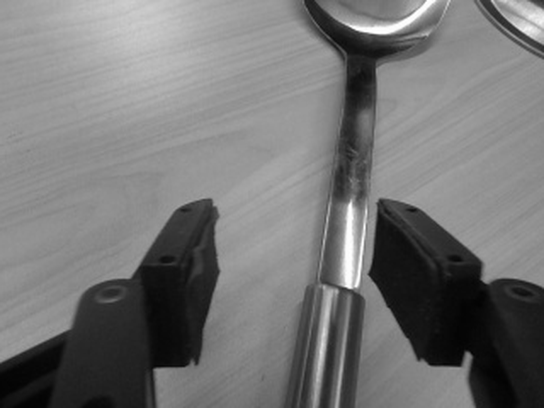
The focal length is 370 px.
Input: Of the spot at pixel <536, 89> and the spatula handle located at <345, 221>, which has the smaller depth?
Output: The spatula handle located at <345, 221>.
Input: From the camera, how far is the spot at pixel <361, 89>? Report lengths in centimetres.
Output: The spot at pixel <361, 89> sits about 19.9 centimetres away.
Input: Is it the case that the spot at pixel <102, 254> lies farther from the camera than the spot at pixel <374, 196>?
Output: No
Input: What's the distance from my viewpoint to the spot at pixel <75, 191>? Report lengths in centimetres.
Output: Roughly 15.3 centimetres.
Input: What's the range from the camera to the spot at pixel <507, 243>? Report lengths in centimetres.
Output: The depth is 17.3 centimetres.
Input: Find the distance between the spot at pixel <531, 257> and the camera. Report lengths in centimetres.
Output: Looks like 17.1 centimetres.
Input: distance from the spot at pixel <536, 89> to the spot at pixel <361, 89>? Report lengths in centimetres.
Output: Roughly 12.1 centimetres.
